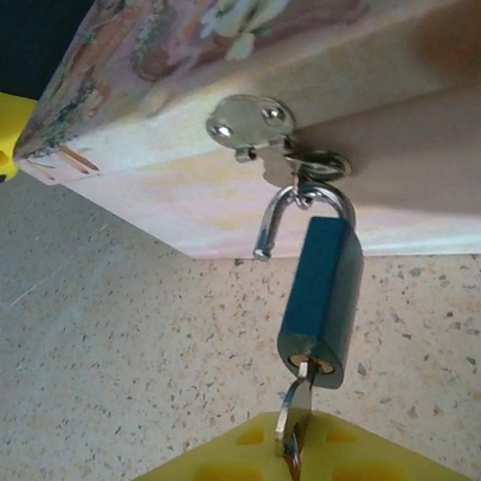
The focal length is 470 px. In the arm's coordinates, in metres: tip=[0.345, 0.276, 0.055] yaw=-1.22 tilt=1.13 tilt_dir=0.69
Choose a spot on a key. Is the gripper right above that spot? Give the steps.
Key: pixel (293, 411)
Going straight down, the gripper lands at: (397, 470)
Gap right in the image ≈ 0.009 m (measured in the arm's xy plane; from this camera angle, the point appears left of the landing spot)
Gap up in the image ≈ 0.001 m
Image right, in the arm's axes = (cos(yaw), sin(yaw)) = (cos(-1.22), sin(-1.22)) = (0.344, -0.939)
Image up, in the arm's axes = (-sin(yaw), cos(yaw)) = (0.939, 0.344)
Move = gap right × image right + gap up × image up = 0.009 × (0.344, -0.939) + 0.001 × (0.939, 0.344) = (0.004, -0.008) m
Goal = tip + move = (0.345, 0.276) + (0.004, -0.008) = (0.349, 0.268) m
Length of the move = √(0.004² + (-0.008)²) = 0.009 m
Lined up (within 0.02 m)? 0.009 < 0.02, so yes
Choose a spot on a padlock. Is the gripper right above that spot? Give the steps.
Padlock: pixel (320, 299)
Going straight down, the gripper lands at: (397, 470)
Gap right in the image ≈ 0.017 m (measured in the arm's xy plane; from this camera angle, the point appears left of the landing spot)
Gap up in the image ≈ 0.018 m
Image right, in the arm's axes = (cos(yaw), sin(yaw)) = (cos(-1.22), sin(-1.22)) = (0.344, -0.939)
Image up, in the arm's axes = (-sin(yaw), cos(yaw)) = (0.939, 0.344)
Move = gap right × image right + gap up × image up = 0.017 × (0.344, -0.939) + 0.018 × (0.939, 0.344) = (0.023, -0.010) m
Goal = tip + move = (0.345, 0.276) + (0.023, -0.010) = (0.368, 0.266) m
Length of the move = √(0.023² + (-0.010)²) = 0.025 m
Lined up (within 0.02 m)? 0.025 ≥ 0.02, so no
